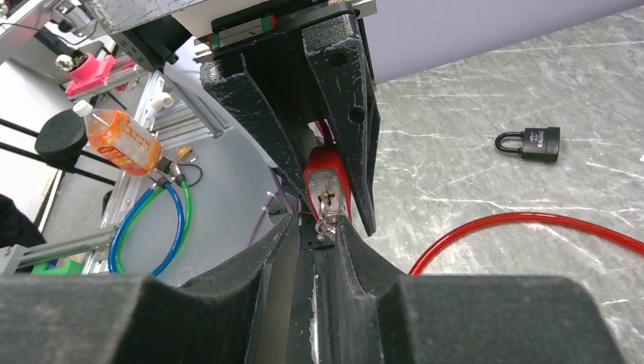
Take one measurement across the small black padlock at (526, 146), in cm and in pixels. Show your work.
Actual size ≈ 5.0 cm
Edge pixels: (526, 159), (528, 128)
Size in pixels = √((528 - 526)² + (159 - 128)²) = 31 px
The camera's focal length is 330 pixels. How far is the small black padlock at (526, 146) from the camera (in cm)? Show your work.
Depth = focal length × actual size / size in pixels = 330 × 5.0 / 31 = 53.2 cm
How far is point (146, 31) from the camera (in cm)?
38.1
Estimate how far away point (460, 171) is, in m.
0.547
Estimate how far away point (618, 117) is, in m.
0.511
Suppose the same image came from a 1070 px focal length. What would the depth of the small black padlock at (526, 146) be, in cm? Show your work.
Depth = focal length × actual size / size in pixels = 1070 × 5.0 / 31 = 172.6 cm
